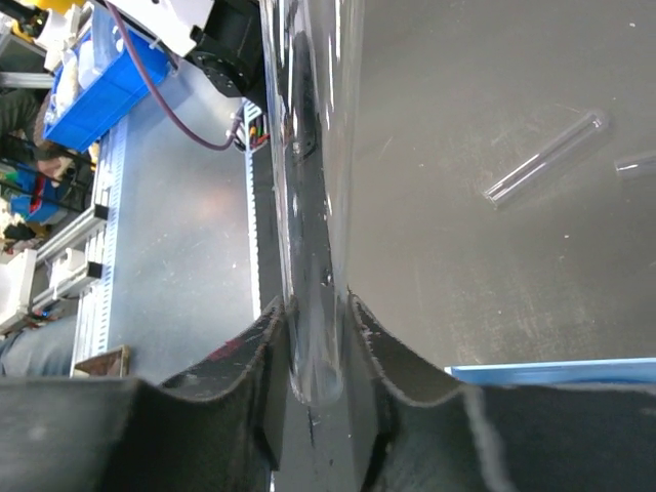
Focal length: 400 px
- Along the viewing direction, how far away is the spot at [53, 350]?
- 775mm.
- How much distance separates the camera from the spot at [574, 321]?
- I'd estimate 275mm.
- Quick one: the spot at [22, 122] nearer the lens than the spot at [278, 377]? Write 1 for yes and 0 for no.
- 0
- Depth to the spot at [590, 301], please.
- Close to 272mm.
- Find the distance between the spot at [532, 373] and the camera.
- I'd estimate 230mm.
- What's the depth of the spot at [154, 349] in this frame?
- Roughly 567mm.
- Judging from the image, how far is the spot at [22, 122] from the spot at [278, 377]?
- Close to 3336mm.
